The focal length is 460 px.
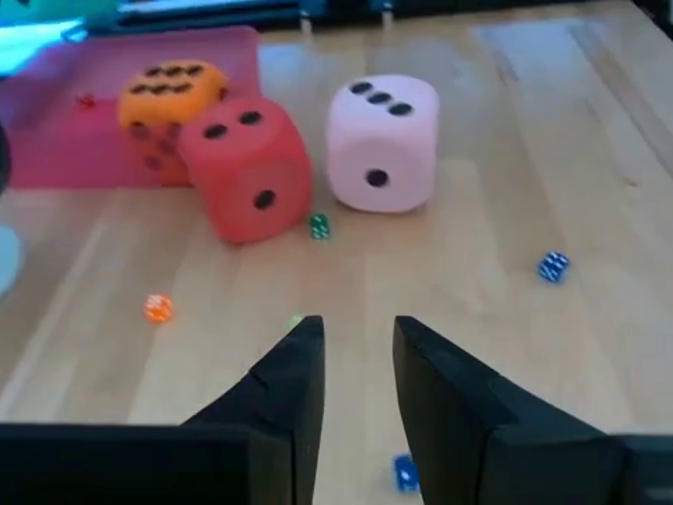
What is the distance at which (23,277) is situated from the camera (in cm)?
34.6

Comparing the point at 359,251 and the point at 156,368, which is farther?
the point at 359,251

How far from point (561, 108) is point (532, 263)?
0.705 ft

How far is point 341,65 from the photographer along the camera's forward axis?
22.06 inches

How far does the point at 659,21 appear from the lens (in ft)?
1.894

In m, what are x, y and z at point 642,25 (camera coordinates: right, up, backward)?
(0.370, 0.274, -0.569)

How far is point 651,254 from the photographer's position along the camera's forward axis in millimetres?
328

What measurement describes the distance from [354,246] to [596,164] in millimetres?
225

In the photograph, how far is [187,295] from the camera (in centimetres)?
32.6

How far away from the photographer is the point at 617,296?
30.6 centimetres

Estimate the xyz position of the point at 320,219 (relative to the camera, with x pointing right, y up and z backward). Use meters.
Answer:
(-0.013, 0.026, -0.357)

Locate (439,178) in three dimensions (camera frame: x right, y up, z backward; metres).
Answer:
(0.089, 0.064, -0.400)

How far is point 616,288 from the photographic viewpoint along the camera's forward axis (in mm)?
310

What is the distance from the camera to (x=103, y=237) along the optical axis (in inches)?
14.65

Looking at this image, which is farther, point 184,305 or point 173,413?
point 184,305

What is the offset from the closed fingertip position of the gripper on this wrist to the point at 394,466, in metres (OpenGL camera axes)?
(0.026, -0.093, -0.130)

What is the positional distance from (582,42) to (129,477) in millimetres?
659

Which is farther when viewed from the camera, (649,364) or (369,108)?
(369,108)

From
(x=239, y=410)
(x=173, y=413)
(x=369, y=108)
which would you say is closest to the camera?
(x=239, y=410)

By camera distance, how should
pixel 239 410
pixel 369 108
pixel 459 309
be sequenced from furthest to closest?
1. pixel 369 108
2. pixel 459 309
3. pixel 239 410

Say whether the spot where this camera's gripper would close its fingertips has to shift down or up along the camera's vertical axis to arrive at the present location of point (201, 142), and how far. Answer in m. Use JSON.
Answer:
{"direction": "up", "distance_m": 0.102}

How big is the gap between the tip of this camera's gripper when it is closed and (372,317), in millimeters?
197

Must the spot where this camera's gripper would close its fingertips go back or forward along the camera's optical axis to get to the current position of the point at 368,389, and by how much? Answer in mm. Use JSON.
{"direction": "forward", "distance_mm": 161}

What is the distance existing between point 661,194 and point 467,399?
38.9cm

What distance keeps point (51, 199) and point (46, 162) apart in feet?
0.116

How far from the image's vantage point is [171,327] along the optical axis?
30.7cm

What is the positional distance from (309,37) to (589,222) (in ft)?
1.471
